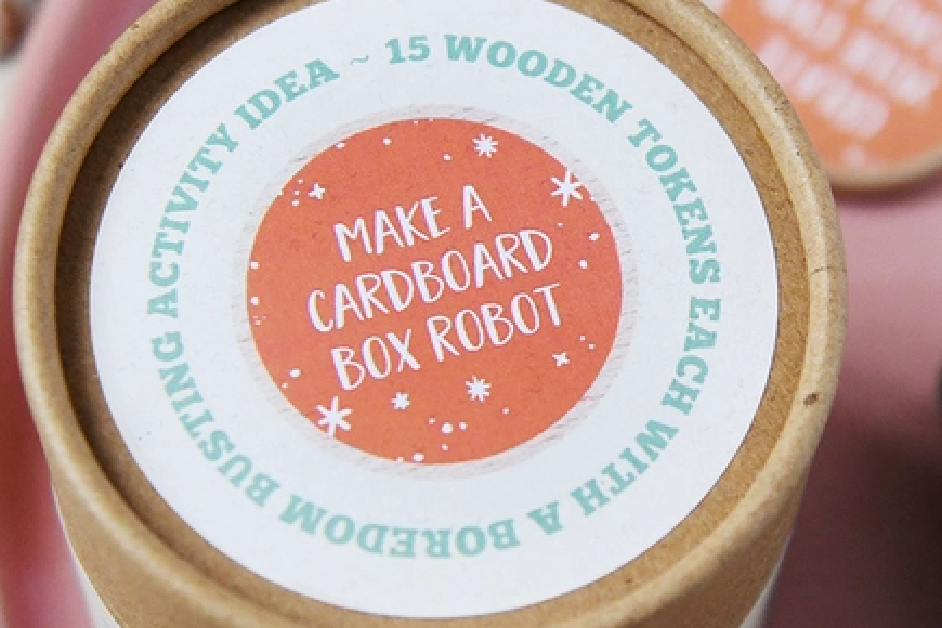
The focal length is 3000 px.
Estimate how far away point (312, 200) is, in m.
0.26
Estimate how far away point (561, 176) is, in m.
0.27
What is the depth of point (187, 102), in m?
0.27
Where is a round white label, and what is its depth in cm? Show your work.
Position in the image: (436, 304)
Opposite edges: (92, 310), (774, 291)
Apparent span = √((774 − 92)² + (310 − 291)²) = 682 px
True span ≈ 5.9 cm
Distance = focal length × true span / apparent span = 3000 × 5.9 / 682 = 26.0 cm
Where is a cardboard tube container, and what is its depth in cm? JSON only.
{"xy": [432, 377], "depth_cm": 25.8}
